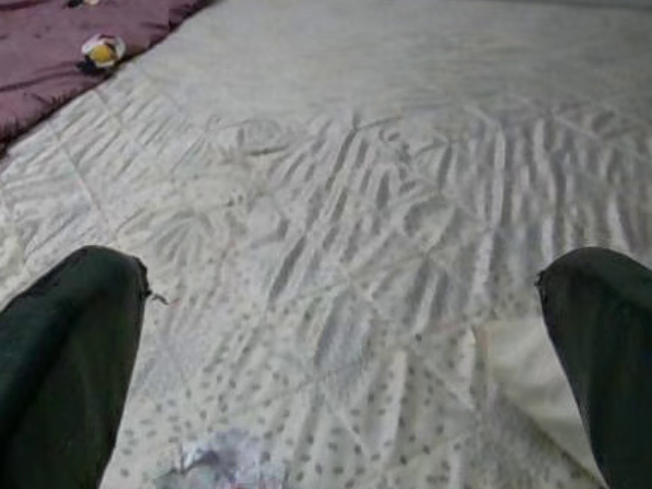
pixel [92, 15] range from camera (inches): 45.5
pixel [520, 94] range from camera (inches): 37.3
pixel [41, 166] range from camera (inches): 31.8
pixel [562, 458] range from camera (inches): 18.2
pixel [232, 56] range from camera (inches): 42.5
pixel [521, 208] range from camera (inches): 28.3
